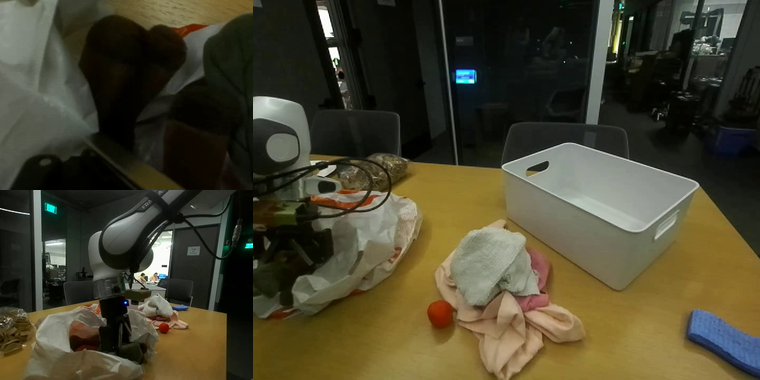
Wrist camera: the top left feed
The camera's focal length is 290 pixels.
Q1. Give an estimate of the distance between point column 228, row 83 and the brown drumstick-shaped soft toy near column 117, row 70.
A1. Around 2.0 in

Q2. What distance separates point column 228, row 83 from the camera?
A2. Around 5.0 in

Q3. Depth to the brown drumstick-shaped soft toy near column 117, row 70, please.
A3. Around 5.2 in

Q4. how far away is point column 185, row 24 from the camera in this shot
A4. Around 7.8 in

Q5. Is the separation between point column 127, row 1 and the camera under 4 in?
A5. Nope

